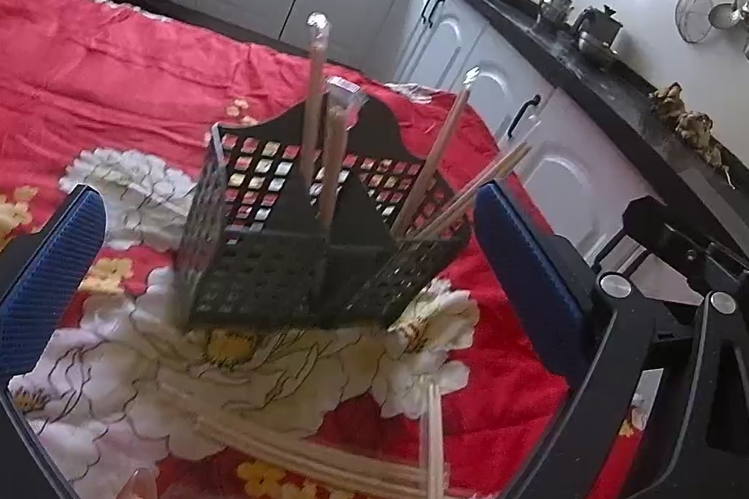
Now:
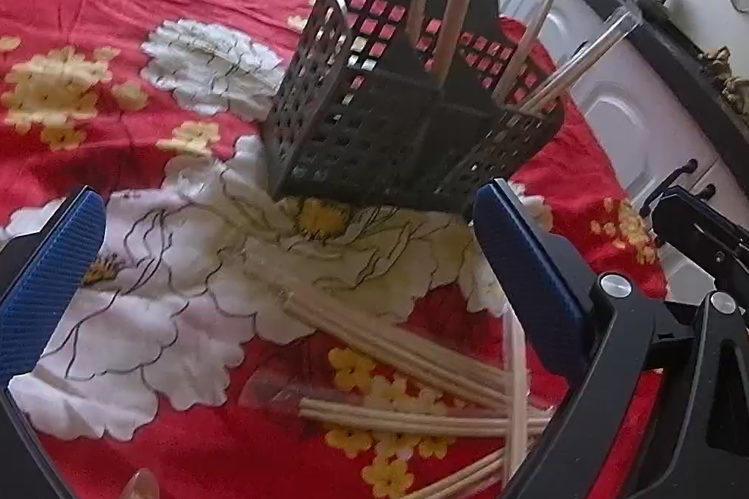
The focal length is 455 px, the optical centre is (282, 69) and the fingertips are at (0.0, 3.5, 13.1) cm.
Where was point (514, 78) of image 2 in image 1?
[422, 193]
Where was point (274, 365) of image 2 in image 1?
[187, 479]
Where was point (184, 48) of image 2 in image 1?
[99, 181]
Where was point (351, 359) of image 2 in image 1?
[260, 470]
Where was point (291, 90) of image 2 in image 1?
[193, 230]
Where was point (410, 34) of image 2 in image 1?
[305, 173]
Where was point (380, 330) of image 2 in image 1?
[288, 444]
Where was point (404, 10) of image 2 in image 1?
[297, 149]
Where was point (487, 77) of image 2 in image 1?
[386, 207]
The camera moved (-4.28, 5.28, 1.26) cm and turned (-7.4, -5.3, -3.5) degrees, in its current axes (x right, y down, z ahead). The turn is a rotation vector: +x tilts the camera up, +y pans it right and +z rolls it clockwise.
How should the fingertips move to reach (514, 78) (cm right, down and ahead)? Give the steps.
In image 1: (422, 193)
Lens distortion: too large to triangulate
Depth by eye: about 30.7 cm
Right of the camera: about 17.2 cm
Down from the camera: about 0.7 cm
From the fingertips = (right, down, depth) - fingertips = (17.2, 0.7, 30.7) - (0.0, 3.5, 13.1) = (17.2, -2.8, 17.6) cm
Would closing now pinch that exact spot? no
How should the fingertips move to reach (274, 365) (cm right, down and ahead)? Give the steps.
In image 1: (187, 479)
Lens distortion: too large to triangulate
Depth by eye: about 18.1 cm
Right of the camera: about -0.4 cm
Down from the camera: about 14.0 cm
From the fingertips = (right, down, depth) - fingertips = (-0.4, 14.0, 18.1) - (0.0, 3.5, 13.1) = (-0.4, 10.5, 5.0) cm
Would closing now pinch that exact spot? no
